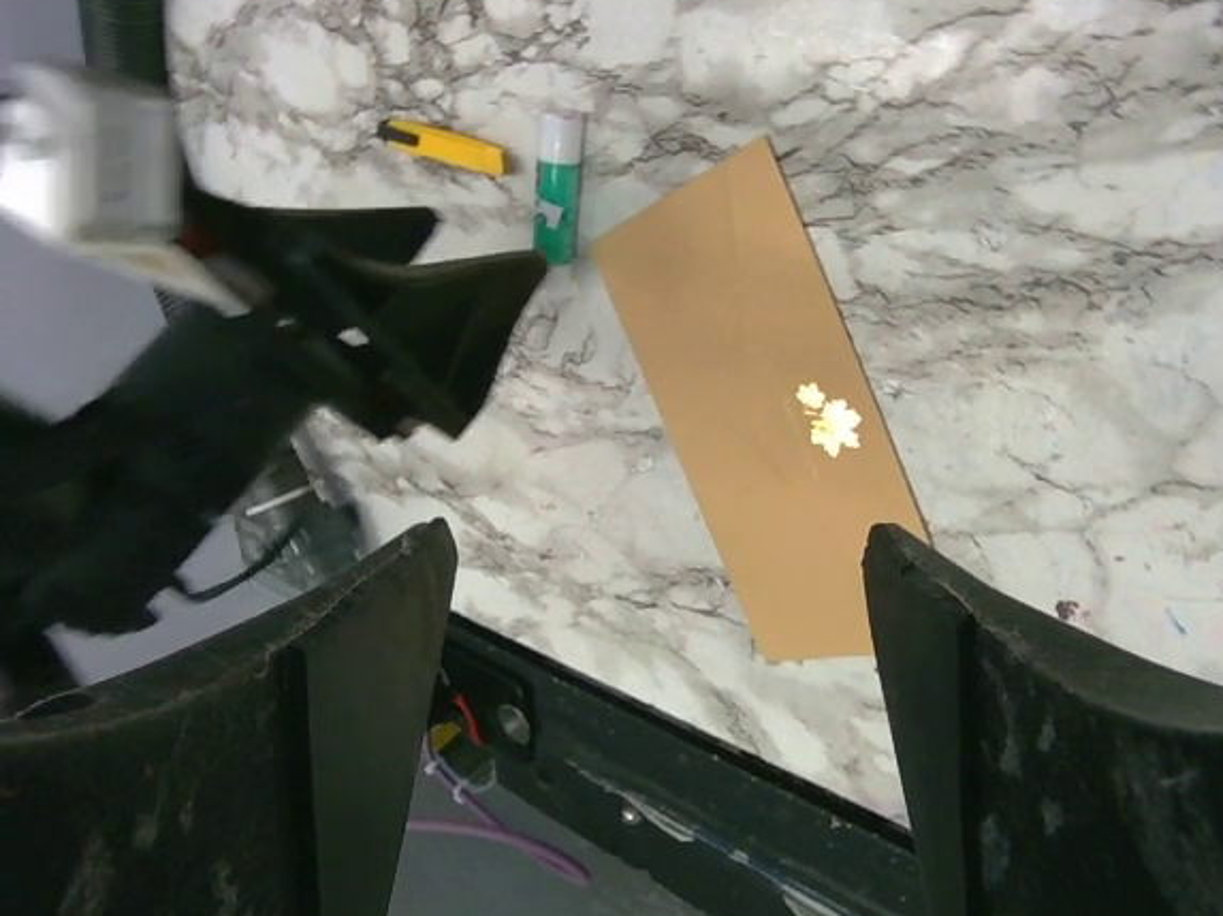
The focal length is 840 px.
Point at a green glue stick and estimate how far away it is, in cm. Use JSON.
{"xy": [562, 129], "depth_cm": 37.5}
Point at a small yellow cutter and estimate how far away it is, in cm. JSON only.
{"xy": [419, 139], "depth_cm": 43.7}
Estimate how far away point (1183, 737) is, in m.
0.053
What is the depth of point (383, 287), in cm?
27.6
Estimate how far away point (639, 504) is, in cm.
43.6
